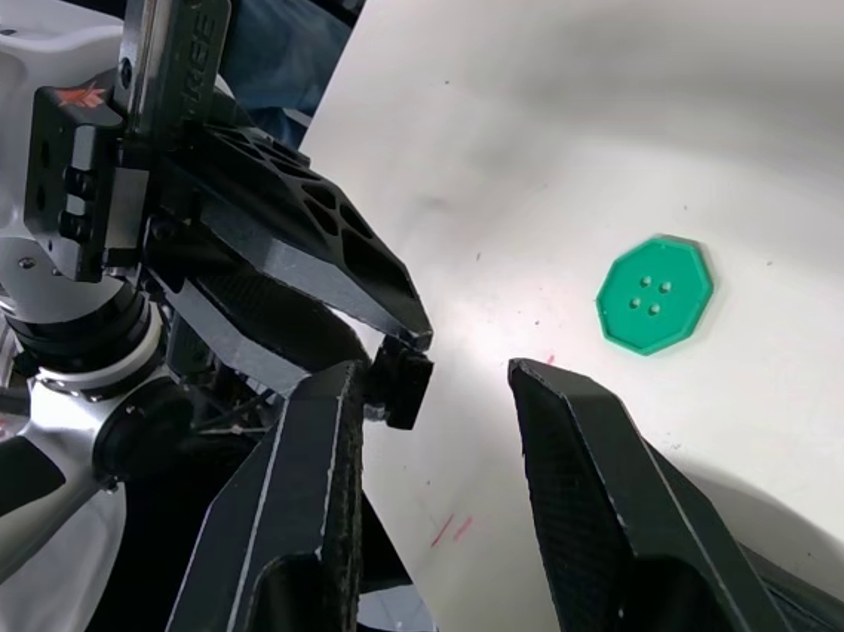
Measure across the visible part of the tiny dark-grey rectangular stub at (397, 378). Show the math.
Physical size ≈ 1.5 cm
Edges: (383, 420), (409, 347)
Apparent size = sqrt((409 - 383)^2 + (420 - 347)^2) = 77 px
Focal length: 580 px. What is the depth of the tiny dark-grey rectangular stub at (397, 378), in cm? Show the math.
Depth = focal length * physical size / apparent size = 580 * 1.5 / 77 = 11.3 cm
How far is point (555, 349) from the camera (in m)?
0.257
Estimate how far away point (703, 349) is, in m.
0.202
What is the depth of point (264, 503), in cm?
6.3
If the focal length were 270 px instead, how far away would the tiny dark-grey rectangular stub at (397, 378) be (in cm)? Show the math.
Depth = focal length * physical size / apparent size = 270 * 1.5 / 77 = 5.3 cm
